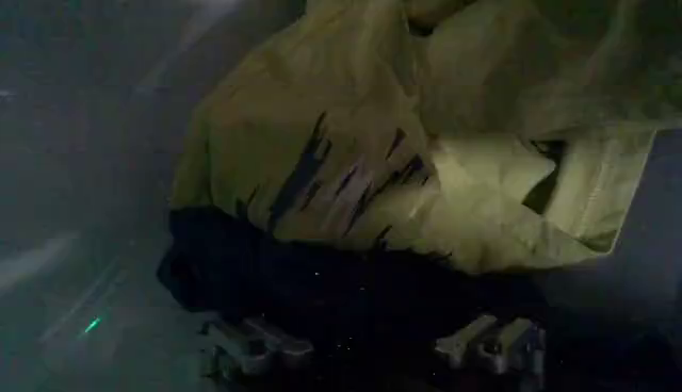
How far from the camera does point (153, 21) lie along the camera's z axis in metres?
0.21

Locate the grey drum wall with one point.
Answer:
(84, 160)

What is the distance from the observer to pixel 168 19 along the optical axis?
0.701ft
